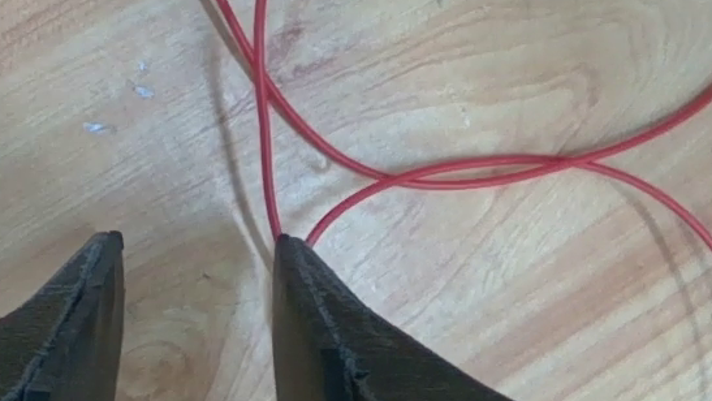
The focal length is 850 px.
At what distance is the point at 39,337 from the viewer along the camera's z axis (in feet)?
0.30

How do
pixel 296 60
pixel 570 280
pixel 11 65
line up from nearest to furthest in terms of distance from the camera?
1. pixel 11 65
2. pixel 296 60
3. pixel 570 280

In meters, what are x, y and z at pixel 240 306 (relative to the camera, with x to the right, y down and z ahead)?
(-0.023, 0.021, 0.165)

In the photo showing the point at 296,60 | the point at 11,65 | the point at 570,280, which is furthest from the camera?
the point at 570,280

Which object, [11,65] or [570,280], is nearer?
[11,65]

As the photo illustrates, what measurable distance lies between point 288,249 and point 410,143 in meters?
0.05

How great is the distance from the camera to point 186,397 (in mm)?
162

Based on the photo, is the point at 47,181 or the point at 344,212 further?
the point at 344,212

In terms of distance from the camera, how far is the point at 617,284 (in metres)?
0.20

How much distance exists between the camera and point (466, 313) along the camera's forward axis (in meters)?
0.18

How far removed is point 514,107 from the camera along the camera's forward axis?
0.605 feet

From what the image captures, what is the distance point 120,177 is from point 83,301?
0.05m

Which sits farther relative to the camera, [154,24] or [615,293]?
[615,293]

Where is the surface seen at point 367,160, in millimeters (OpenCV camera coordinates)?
(2, -8, 173)

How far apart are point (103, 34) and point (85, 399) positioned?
0.267ft

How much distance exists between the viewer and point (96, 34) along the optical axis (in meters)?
0.15

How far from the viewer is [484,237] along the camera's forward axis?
18.4cm

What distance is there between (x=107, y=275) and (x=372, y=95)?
74 millimetres

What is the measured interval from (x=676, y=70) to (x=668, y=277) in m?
0.04

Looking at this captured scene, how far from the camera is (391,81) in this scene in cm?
17.4

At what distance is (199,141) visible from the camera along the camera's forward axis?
16.0cm

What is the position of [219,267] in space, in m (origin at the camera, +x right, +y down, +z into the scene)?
(-0.027, 0.013, 0.163)

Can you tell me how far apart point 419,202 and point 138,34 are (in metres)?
0.07
